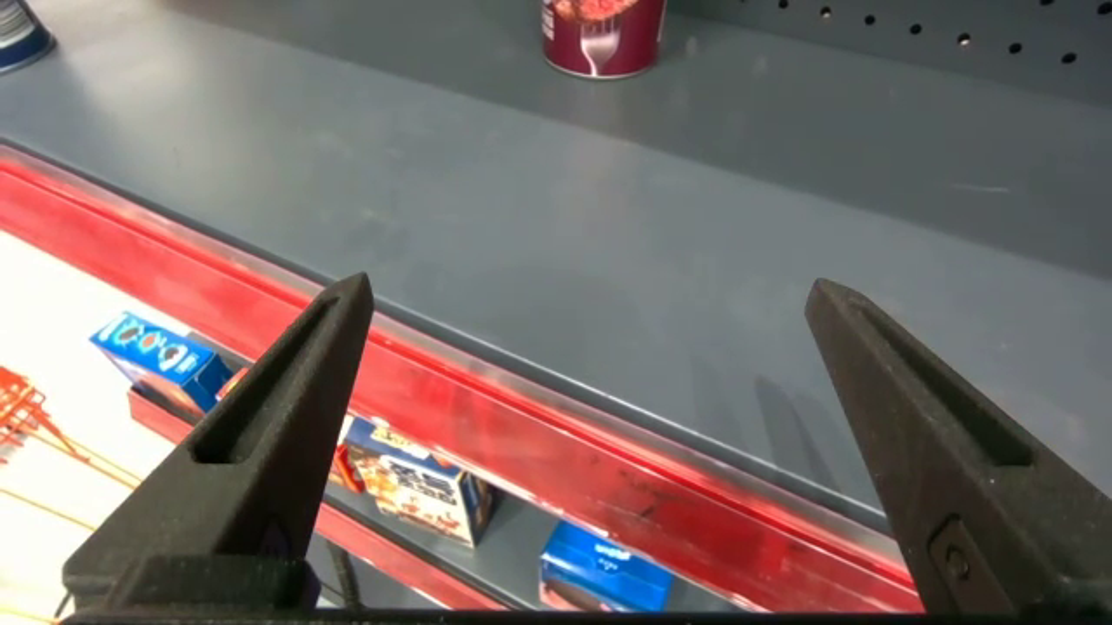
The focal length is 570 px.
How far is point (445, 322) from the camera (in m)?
0.19
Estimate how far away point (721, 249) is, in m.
0.22
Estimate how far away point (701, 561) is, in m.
0.18
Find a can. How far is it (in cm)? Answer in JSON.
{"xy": [600, 32], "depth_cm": 29.5}
